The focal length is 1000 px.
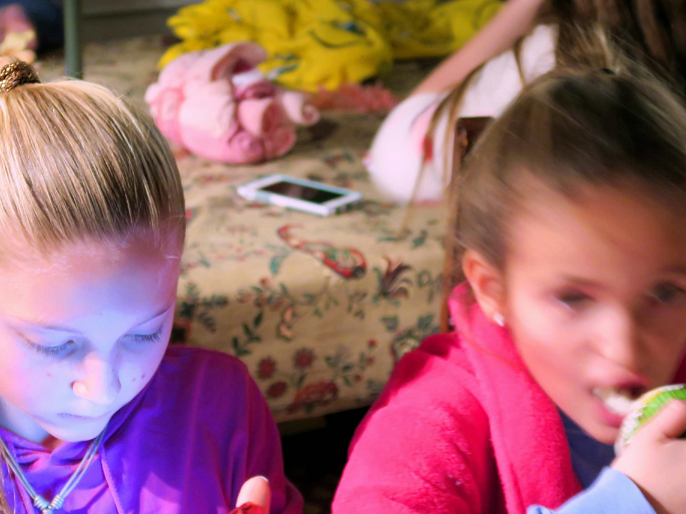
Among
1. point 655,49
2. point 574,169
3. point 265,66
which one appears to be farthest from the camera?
point 265,66

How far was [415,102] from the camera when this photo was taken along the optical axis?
5.91 ft

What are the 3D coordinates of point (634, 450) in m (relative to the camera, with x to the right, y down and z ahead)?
(0.19, 0.13, 0.67)

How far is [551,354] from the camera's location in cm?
80

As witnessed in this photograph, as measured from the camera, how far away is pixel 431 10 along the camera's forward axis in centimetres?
280

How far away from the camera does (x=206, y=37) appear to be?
2.46 m

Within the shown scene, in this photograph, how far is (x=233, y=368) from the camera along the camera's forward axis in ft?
3.12

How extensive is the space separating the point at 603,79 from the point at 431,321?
791 millimetres

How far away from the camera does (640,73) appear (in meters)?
1.07

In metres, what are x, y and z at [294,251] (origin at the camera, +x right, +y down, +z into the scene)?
(-0.07, -0.01, 1.53)

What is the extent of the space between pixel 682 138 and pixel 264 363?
81 centimetres

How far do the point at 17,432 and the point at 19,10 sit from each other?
6.18ft

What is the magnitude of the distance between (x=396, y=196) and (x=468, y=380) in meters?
0.89

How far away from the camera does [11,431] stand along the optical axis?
34.0 inches

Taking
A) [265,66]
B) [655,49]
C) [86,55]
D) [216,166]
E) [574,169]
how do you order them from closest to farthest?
[574,169]
[655,49]
[216,166]
[265,66]
[86,55]

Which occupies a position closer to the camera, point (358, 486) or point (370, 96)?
point (358, 486)

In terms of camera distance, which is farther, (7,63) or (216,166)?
(216,166)

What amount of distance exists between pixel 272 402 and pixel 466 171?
2.38 feet

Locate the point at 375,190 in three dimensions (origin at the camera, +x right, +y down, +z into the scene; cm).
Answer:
(6, -12, 177)

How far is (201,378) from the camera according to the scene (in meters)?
0.93

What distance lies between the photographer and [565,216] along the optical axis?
768mm

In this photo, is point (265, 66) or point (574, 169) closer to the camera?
point (574, 169)

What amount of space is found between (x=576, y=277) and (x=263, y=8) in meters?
1.83
